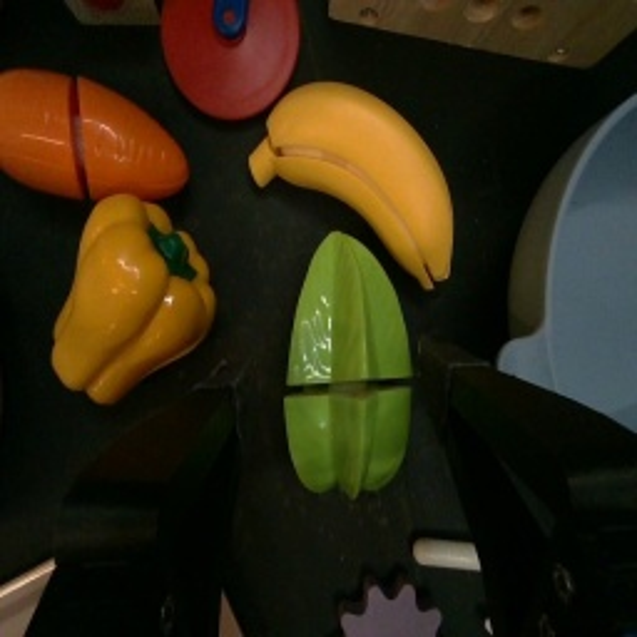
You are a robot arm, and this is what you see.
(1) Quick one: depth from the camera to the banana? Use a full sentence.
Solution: The banana is at a depth of 14.9 centimeters.
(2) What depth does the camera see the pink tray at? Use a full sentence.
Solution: I can't answer that: there isn't a pink tray in the photo.
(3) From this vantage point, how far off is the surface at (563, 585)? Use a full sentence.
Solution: From the lens, the surface at (563, 585) is about 7.4 centimeters away.
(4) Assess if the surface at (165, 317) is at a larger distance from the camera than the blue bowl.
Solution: No
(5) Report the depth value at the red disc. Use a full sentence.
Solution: From the viewpoint of this photo, the red disc is 16.1 centimeters away.
